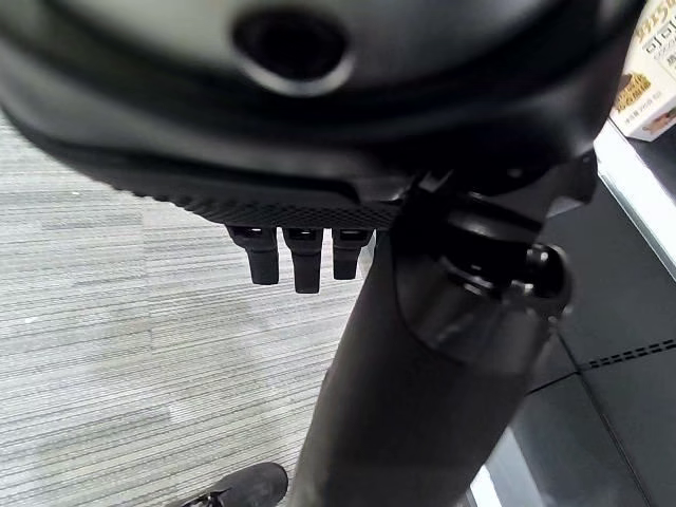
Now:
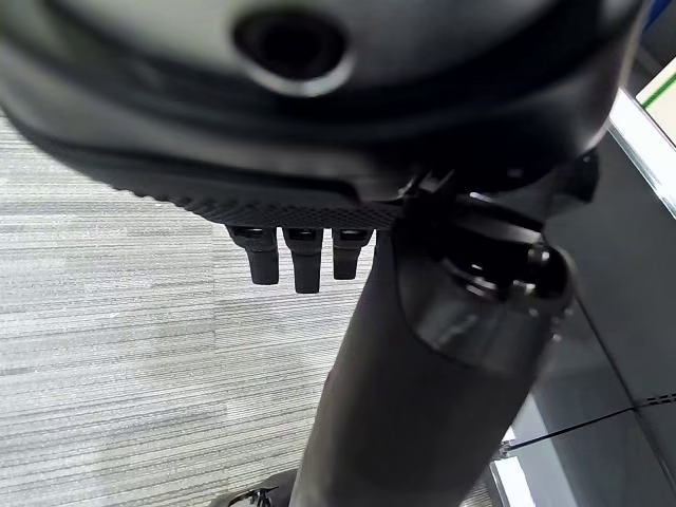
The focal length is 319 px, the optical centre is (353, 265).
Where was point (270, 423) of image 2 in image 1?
[221, 422]
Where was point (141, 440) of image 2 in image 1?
[73, 455]
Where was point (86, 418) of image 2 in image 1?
[7, 436]
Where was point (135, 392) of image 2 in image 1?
[62, 403]
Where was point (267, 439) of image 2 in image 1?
[218, 440]
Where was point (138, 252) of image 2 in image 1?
[55, 248]
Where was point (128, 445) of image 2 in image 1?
[58, 461]
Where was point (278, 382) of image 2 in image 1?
[227, 379]
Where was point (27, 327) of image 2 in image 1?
out of view
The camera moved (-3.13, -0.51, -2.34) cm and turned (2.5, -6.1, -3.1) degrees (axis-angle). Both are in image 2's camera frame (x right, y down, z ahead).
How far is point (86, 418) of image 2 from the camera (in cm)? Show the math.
In image 1: (7, 436)
Lens distortion: too large to triangulate
Depth by eye ≈ 49.7 cm
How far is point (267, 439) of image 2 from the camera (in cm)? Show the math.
In image 1: (218, 440)
Lens distortion: small
With the camera's turn undone = (218, 440) rotated by (-2.5, 6.1, 3.1) degrees = (244, 444)
Parallax in x = 244 - 267 = -23 px
Pixels from centre = 244 - 353 = -109 px
Depth = (focal length * move right - pixels from centre * move ahead) / parallax = (319 * (-3.13) - (-109) * (-2.34)) / (-23) = (-998.47 - 255.06) / (-23) = -1253.53 / (-23) = 54.5 cm
